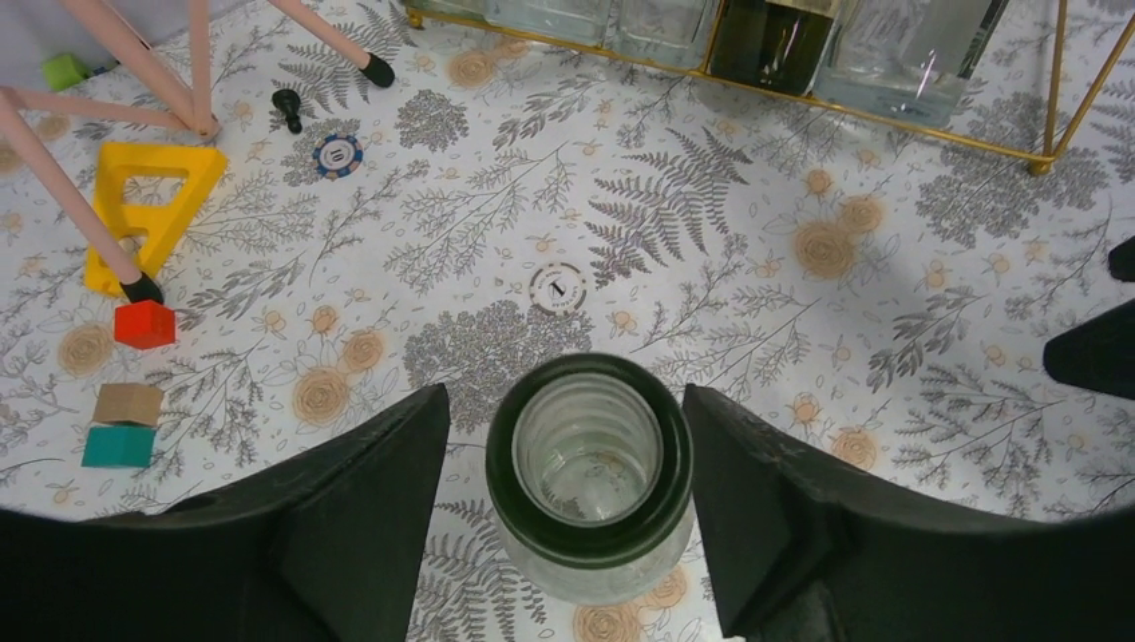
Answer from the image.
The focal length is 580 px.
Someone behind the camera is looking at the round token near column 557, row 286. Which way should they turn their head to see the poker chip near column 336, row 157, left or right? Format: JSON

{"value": "left"}

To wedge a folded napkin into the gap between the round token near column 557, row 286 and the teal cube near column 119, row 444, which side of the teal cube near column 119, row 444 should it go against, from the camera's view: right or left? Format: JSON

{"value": "right"}

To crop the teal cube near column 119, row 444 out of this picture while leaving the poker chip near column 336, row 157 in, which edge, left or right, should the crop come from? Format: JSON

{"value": "left"}

